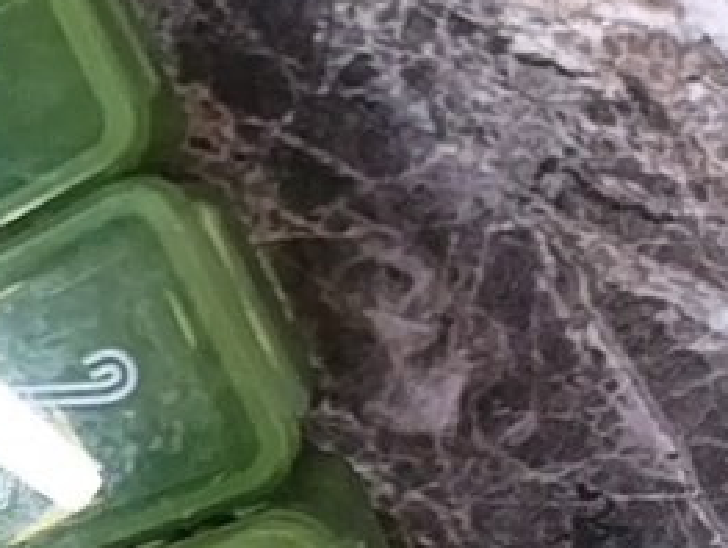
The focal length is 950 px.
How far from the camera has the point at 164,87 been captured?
8.2 centimetres

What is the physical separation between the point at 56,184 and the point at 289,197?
2.9 cm

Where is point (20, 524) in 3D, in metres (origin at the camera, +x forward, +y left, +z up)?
(0.077, 0.029, -0.022)

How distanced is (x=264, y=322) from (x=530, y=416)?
0.03m

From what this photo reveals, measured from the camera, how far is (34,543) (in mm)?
77

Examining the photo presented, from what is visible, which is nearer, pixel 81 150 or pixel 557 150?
pixel 81 150

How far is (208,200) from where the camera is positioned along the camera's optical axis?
0.257 ft

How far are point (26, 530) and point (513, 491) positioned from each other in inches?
1.98

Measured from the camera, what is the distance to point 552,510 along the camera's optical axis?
99mm

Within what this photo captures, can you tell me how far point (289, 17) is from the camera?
95 millimetres

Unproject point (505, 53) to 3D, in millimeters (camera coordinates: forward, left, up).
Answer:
(94, -15, 22)

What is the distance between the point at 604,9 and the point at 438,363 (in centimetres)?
4.0

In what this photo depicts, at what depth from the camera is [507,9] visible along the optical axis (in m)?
0.09

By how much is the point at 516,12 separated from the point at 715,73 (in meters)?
0.02

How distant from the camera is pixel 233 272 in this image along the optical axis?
0.08m

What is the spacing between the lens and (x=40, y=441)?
0.08 m

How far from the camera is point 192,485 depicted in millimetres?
75

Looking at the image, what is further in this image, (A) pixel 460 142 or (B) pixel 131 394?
(A) pixel 460 142

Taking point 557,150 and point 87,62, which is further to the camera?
point 557,150

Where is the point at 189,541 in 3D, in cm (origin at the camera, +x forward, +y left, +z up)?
(7.6, 1.4, -2.2)
